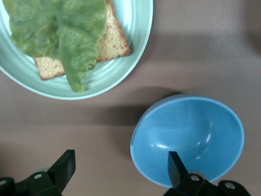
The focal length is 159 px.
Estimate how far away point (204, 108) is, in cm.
21.7
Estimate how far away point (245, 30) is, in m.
0.194
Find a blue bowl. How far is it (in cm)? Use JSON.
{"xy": [187, 137], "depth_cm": 24.1}
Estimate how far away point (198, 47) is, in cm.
20.2
